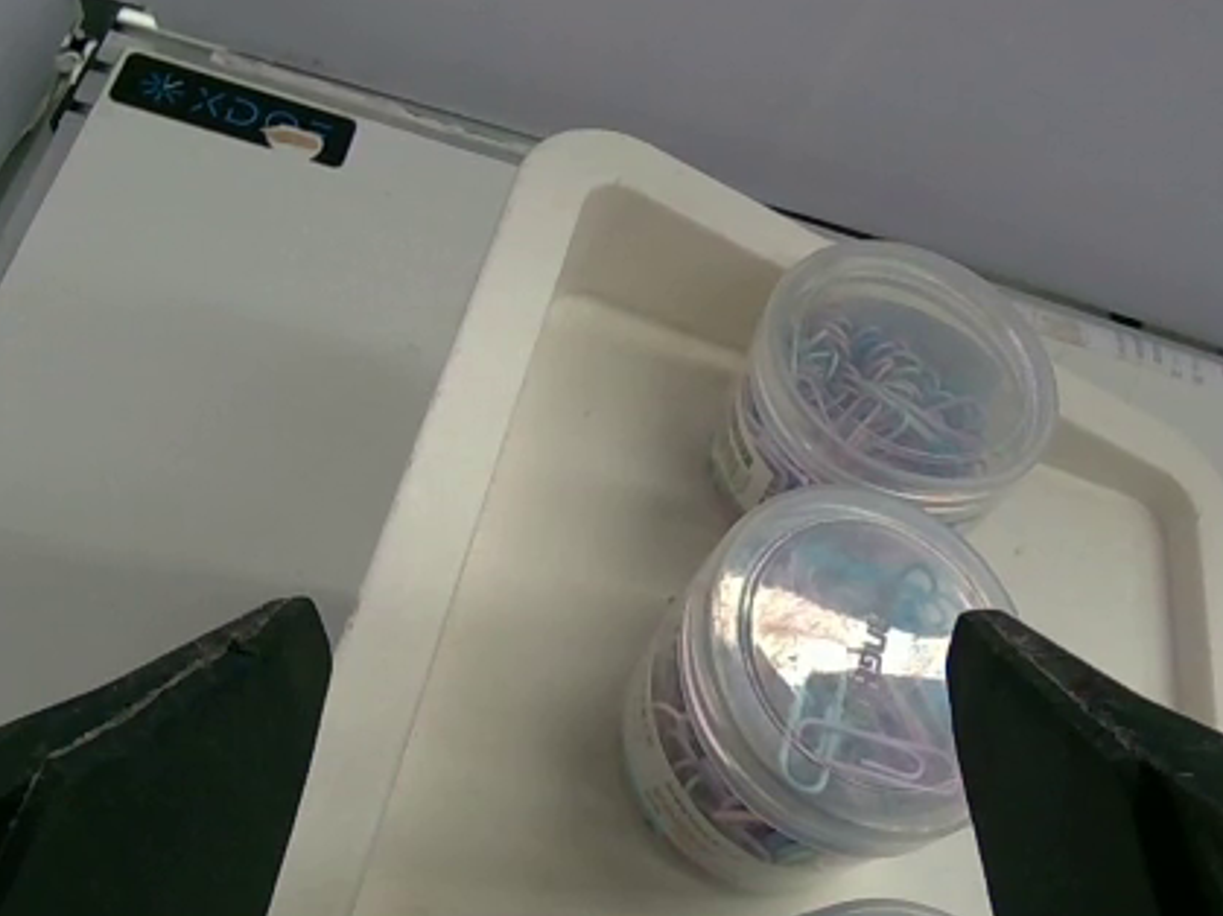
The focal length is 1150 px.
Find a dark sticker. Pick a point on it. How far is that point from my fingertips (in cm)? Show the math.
Where the fingertips would meet: pixel (631, 633), depth ≈ 14.9 cm
Dark sticker: pixel (159, 86), depth ≈ 55.0 cm
Ahead = object depth − fingertip depth = 55.0 − 14.9 = 40.1 cm
Right of the fingertips ≈ -24.3 cm
Down from the fingertips ≈ -21.9 cm
Distance = √(ahead² + right² + down²) = √(40.1² + (-24.3)² + (-21.9)²) = 51.8 cm
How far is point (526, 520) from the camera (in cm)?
22.4
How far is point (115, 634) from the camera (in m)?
0.425
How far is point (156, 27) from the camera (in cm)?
57.5
